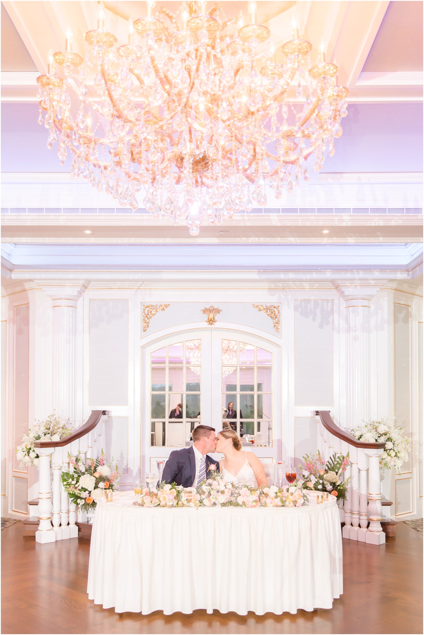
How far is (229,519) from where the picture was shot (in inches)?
148

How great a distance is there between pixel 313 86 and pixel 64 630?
12.1 feet

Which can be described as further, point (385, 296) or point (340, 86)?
point (385, 296)

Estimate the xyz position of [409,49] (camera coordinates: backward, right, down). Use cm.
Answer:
(-275, 103, -140)

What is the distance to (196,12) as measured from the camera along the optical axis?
250 cm

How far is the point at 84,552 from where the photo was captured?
208 inches

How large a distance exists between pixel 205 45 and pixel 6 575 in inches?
178

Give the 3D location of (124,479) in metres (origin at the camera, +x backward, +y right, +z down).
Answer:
(-6.75, -1.12, 2.07)

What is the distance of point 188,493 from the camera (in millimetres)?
3920

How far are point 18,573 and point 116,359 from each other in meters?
2.84

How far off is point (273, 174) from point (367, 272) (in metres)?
3.81

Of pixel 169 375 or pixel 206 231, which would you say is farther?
pixel 169 375

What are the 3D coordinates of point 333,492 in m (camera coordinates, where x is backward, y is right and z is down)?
(-4.39, 1.01, 1.46)

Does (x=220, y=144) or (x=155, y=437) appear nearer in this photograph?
(x=220, y=144)

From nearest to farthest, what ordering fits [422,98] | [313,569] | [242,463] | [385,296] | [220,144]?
[220,144], [422,98], [313,569], [242,463], [385,296]

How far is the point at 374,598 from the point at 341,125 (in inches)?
140

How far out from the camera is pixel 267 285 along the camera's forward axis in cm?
693

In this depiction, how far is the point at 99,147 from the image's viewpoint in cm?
420

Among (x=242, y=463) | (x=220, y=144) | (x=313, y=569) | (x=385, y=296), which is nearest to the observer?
(x=220, y=144)

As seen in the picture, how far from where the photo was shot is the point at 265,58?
2.39 m

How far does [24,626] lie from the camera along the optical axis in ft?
11.9

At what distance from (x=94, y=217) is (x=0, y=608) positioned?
3141 millimetres

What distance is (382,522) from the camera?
19.5 ft
